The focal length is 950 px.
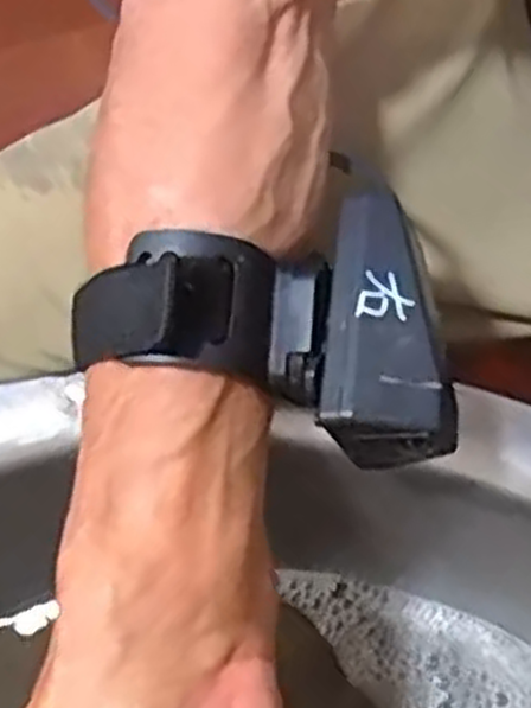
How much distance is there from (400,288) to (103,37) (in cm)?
78.6

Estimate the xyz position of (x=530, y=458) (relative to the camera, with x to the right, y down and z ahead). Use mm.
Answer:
(75, 29, 281)

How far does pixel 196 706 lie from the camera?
226 mm

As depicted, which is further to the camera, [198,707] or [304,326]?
[304,326]

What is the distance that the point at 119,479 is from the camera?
0.234 metres

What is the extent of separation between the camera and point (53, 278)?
0.888 ft

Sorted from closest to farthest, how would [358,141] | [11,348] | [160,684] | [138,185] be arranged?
[160,684], [138,185], [11,348], [358,141]

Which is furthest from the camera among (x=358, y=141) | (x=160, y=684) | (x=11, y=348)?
(x=358, y=141)

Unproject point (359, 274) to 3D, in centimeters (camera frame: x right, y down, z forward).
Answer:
(2.5, -2.1, 25.2)

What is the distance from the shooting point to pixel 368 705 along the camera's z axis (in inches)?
12.80

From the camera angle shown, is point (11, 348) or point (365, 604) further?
point (365, 604)

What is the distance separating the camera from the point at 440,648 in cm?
32.9

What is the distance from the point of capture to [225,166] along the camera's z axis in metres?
0.250

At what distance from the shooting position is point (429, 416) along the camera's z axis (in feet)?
0.776

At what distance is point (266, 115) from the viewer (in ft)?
0.849

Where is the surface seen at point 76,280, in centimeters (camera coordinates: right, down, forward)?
(-5.5, -2.1, 27.0)

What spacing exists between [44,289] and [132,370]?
0.050m

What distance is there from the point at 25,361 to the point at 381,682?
15.5 centimetres

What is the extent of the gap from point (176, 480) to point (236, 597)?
31mm

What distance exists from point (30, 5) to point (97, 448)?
2.740ft

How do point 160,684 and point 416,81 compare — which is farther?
point 416,81

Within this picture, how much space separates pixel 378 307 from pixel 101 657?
107 mm

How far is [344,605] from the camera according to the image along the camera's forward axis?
33.5 centimetres
